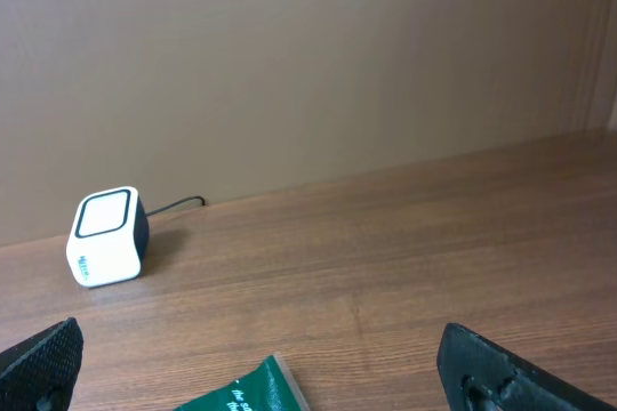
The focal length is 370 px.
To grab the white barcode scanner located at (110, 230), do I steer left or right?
I'd say left.
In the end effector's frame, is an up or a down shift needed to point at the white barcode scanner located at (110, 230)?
Shift down.
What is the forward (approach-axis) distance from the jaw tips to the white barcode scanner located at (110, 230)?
About 0.342 meters.
